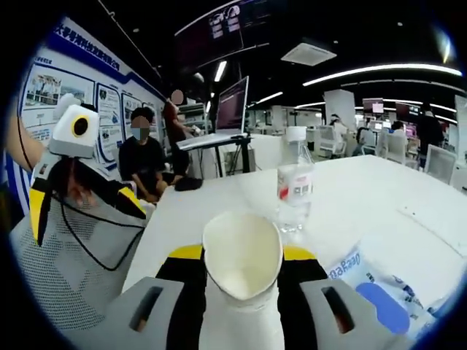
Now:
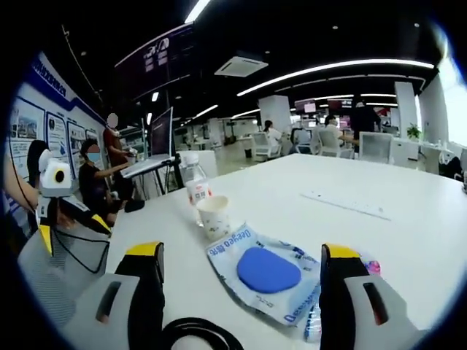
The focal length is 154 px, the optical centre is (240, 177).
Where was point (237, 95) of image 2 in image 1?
[303, 84]
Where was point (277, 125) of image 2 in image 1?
[344, 121]
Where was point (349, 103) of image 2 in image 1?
[416, 111]
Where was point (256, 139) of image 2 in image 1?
[321, 132]
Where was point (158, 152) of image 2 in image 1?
[226, 127]
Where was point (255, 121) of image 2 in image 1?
[318, 114]
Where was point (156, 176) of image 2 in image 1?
[216, 155]
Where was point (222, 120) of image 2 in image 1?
[285, 109]
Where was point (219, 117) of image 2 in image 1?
[283, 105]
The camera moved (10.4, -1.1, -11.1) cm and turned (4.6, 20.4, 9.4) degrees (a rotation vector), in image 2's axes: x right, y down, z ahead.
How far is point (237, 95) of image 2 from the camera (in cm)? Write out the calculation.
Match in image 1: (303, 84)
Lens distortion: too large to triangulate
Estimated depth ≈ 491.0 cm
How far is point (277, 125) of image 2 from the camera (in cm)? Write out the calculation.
Match in image 1: (344, 121)
Lens distortion: too large to triangulate
Estimated depth ≈ 554.5 cm
